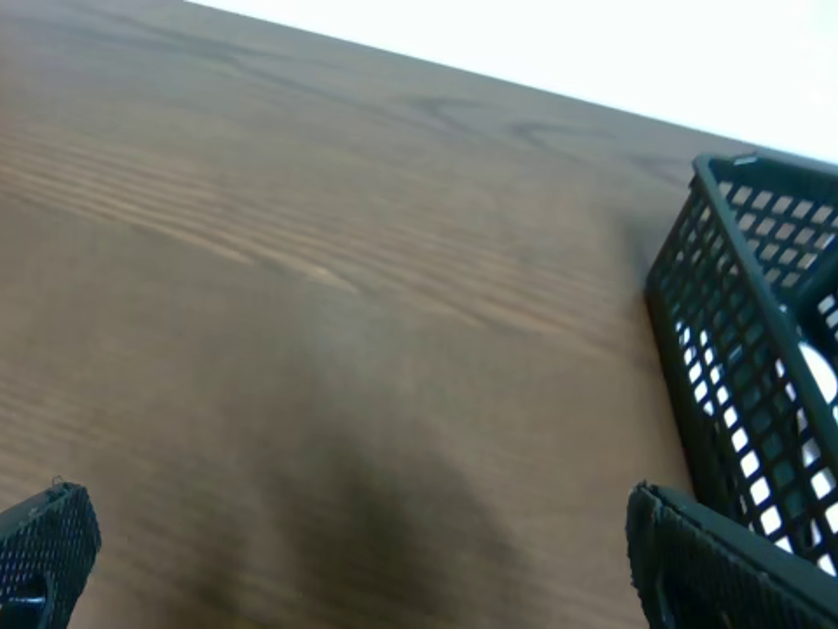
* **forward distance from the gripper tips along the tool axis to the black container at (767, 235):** 0.254 m.
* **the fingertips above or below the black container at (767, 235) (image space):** Below.
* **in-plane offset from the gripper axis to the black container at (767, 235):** Right by 0.248 m, then down by 0.033 m.
